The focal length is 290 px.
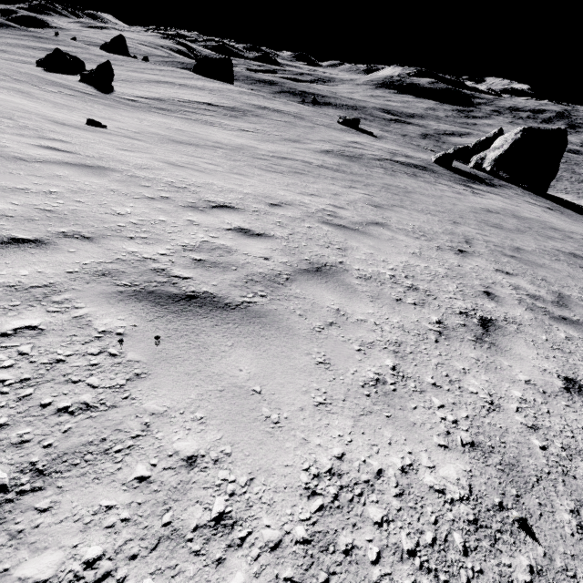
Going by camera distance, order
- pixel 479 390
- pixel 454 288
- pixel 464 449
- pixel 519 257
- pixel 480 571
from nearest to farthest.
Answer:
pixel 480 571 → pixel 464 449 → pixel 479 390 → pixel 454 288 → pixel 519 257

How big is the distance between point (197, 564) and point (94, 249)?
7.87 feet

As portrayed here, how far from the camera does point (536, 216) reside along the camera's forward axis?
57.2ft

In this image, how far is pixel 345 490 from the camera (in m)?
1.34

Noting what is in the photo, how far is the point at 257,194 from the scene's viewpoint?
6227 mm

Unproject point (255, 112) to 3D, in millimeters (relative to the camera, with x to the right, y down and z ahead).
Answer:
(-3931, -19554, 31844)

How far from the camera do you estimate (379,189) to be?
41.6 ft

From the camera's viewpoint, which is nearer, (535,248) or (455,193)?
(535,248)

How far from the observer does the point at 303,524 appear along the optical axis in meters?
1.17

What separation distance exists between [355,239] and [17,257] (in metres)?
4.56

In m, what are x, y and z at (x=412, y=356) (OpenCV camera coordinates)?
(1.07, 0.58, 2.58)

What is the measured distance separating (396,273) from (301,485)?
3.56m

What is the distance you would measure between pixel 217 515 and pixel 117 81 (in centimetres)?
4890

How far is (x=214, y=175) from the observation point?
6961 mm

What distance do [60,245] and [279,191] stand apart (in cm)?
548

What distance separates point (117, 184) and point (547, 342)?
626cm

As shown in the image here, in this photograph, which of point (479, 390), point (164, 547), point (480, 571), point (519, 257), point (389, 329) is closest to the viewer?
point (164, 547)

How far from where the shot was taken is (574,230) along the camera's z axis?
653 inches

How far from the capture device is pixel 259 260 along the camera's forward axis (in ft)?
10.9

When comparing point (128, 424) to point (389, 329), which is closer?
point (128, 424)

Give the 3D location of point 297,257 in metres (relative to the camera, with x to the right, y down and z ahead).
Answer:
(0.08, -0.44, 3.74)

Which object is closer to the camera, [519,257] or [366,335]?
[366,335]

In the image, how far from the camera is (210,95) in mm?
38188
